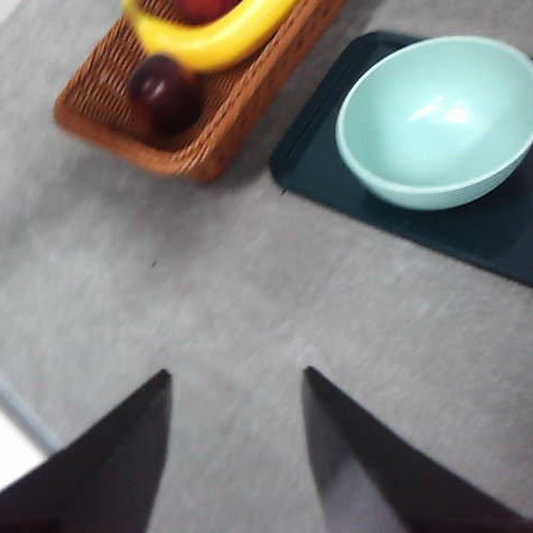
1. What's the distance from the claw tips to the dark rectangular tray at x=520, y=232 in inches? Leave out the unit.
10.5
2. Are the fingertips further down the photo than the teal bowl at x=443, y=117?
yes
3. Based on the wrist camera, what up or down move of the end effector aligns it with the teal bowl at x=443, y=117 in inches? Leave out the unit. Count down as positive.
-1.6
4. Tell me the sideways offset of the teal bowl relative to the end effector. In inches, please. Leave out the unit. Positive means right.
5.9
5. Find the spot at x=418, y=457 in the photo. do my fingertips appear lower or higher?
higher
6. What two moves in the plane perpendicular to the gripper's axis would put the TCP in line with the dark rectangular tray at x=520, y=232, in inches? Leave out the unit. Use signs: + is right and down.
(7.0, 0.9)
